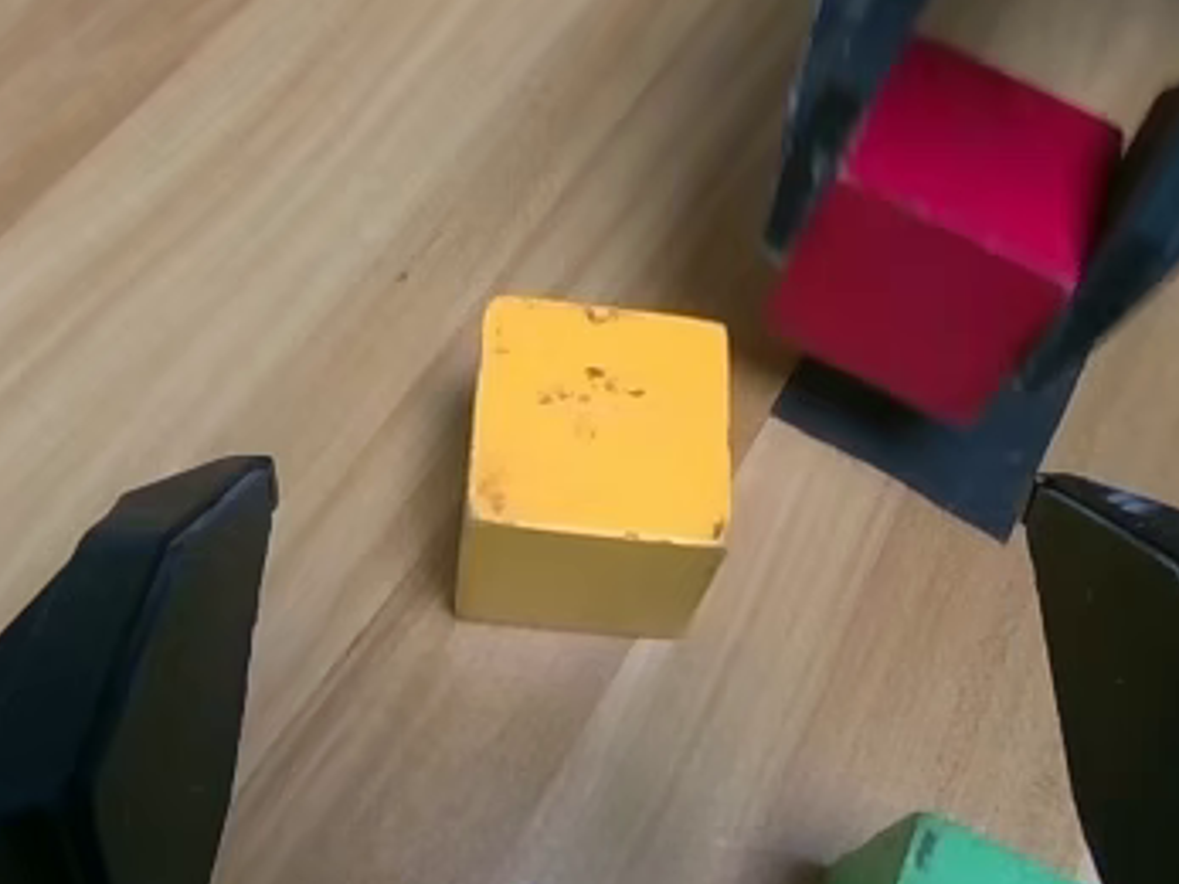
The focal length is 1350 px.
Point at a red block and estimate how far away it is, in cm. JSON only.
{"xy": [939, 256], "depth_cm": 20.4}
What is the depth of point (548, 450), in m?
0.196
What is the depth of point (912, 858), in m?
0.170
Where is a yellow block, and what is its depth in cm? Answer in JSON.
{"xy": [599, 481], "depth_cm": 19.4}
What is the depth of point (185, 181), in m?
0.257
